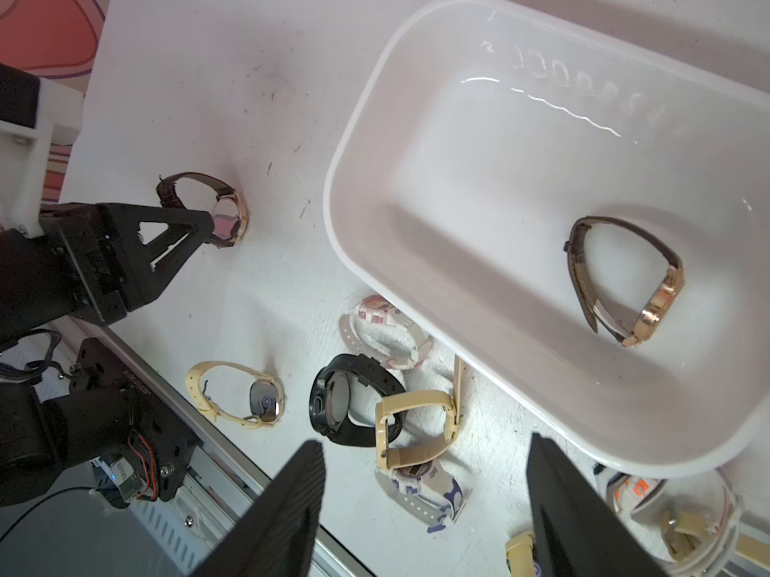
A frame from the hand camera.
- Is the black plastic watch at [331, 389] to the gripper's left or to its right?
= left
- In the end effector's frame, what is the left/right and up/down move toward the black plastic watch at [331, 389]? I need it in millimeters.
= left: 77; down: 113
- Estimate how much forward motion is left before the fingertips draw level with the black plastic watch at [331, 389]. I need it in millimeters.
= 131
